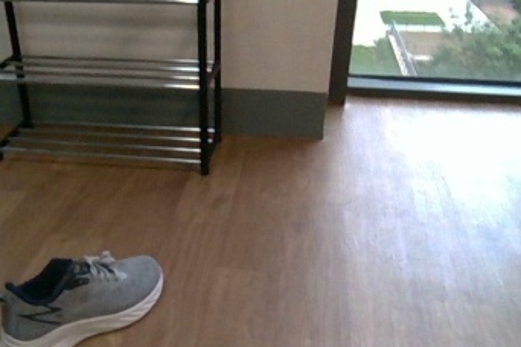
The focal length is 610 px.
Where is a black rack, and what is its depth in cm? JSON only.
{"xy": [177, 142], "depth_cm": 149.6}
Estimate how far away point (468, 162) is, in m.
1.382
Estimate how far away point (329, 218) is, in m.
1.158
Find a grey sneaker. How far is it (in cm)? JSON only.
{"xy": [86, 297], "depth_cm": 83.3}
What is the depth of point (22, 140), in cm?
150.5
